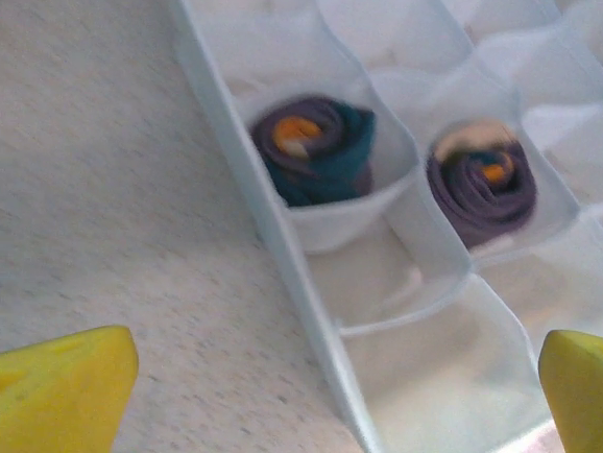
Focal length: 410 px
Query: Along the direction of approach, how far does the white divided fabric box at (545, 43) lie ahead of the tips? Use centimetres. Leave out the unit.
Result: 24.4
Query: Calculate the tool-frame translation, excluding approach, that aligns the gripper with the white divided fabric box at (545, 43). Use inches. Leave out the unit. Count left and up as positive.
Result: -5.8, 1.7
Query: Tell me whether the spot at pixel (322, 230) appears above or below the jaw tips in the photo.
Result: above
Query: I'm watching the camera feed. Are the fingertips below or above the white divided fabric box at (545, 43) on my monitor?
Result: below
